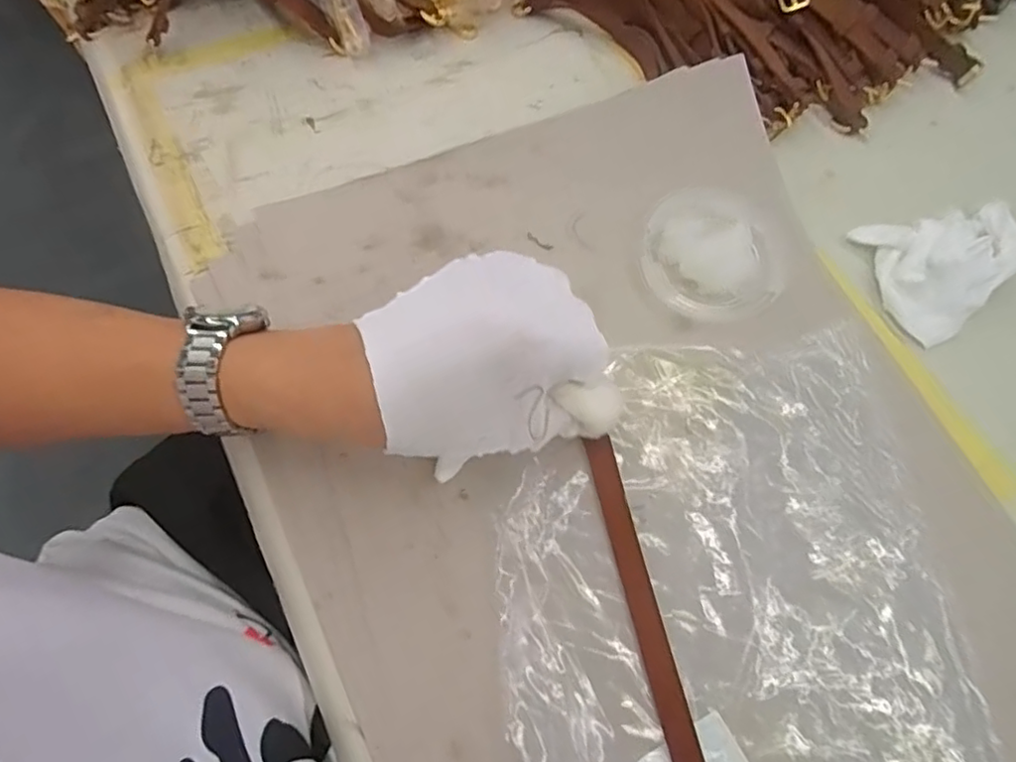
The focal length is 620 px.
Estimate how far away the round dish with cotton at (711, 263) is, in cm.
43.2
